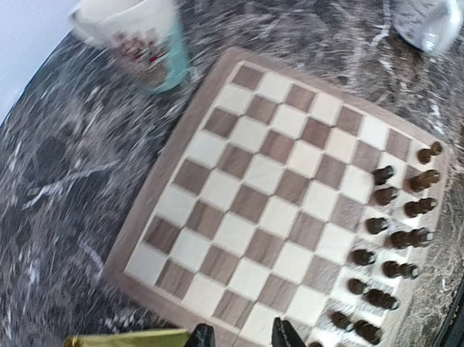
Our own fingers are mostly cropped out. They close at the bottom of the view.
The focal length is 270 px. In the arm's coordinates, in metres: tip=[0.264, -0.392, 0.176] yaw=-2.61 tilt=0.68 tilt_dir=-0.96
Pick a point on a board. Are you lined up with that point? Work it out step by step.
Board: at (241, 231)
Spot straight below the gripper: (253, 291)
Gap right in the picture ≈ -0.009 m
Gap up in the picture ≈ 0.053 m
Picture right, in the arm's axes = (cos(yaw), sin(yaw)) = (cos(-2.61), sin(-2.61)) = (-0.862, -0.507)
Picture up, in the arm's axes = (-sin(yaw), cos(yaw)) = (0.507, -0.862)
Move = gap right × picture right + gap up × picture up = -0.009 × (-0.862, -0.507) + 0.053 × (0.507, -0.862) = (0.035, -0.041) m
Goal = tip + move = (0.264, -0.392) + (0.035, -0.041) = (0.299, -0.433) m
Length of the move = √(0.035² + (-0.041)²) = 0.054 m
Lined up (within 0.02 m)? 0.054 ≥ 0.02, so no
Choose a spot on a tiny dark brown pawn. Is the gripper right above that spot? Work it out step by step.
Tiny dark brown pawn: at (387, 194)
Spot straight below the gripper: (253, 291)
Gap right in the picture ≈ 0.123 m
Gap up in the picture ≈ 0.077 m
Picture right, in the arm's axes = (cos(yaw), sin(yaw)) = (cos(-2.61), sin(-2.61)) = (-0.862, -0.507)
Picture up, in the arm's axes = (-sin(yaw), cos(yaw)) = (0.507, -0.862)
Move = gap right × picture right + gap up × picture up = 0.123 × (-0.862, -0.507) + 0.077 × (0.507, -0.862) = (-0.067, -0.129) m
Goal = tip + move = (0.264, -0.392) + (-0.067, -0.129) = (0.197, -0.521) m
Length of the move = √((-0.067)² + (-0.129)²) = 0.145 m
Lined up (within 0.02 m)? 0.145 ≥ 0.02, so no
